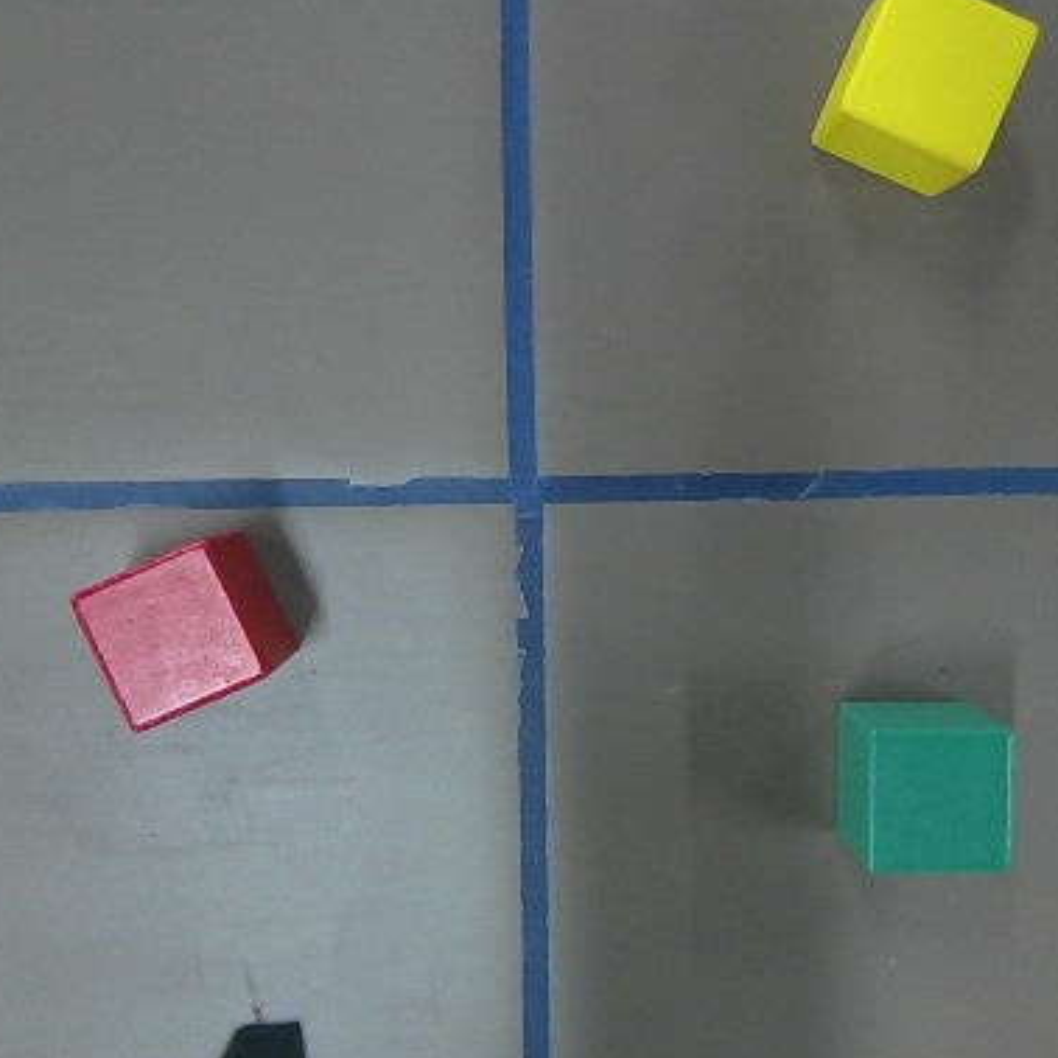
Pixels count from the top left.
The estimated depth of the red block @ column 188, row 628 from the camera is 416 mm.
Side to side, the width of the red block @ column 188, row 628 is about 62 mm.
